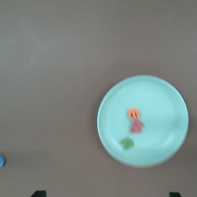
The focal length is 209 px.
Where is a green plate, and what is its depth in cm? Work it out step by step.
Position in the image: (164, 99)
Endpoints: (96, 121), (188, 121)
Size in the image = 188 - 96 = 92 px
Actual size ~ 20.1 cm
Distance from the camera = focal length * actual size / size in the image = 209 * 20.1 / 92 = 45.7 cm
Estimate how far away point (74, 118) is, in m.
0.47
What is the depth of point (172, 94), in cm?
44.4
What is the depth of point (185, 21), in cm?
43.3
